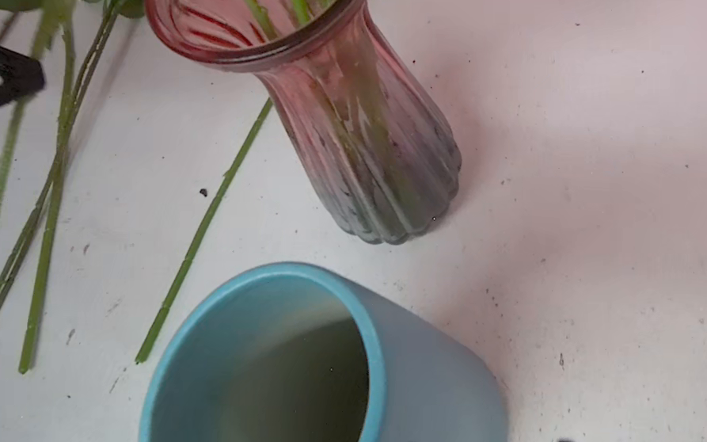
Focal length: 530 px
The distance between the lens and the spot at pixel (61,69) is 59 cm.
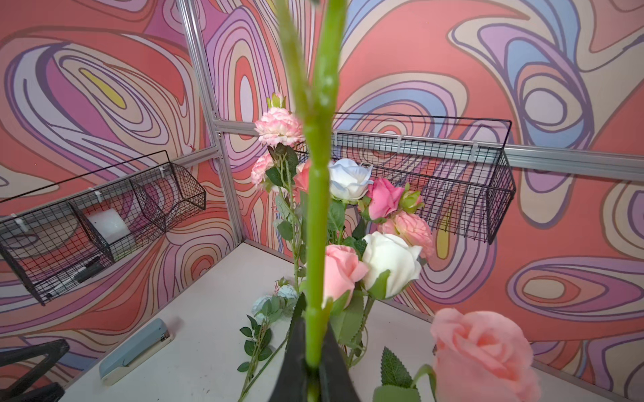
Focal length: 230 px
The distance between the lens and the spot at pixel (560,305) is 48 cm.
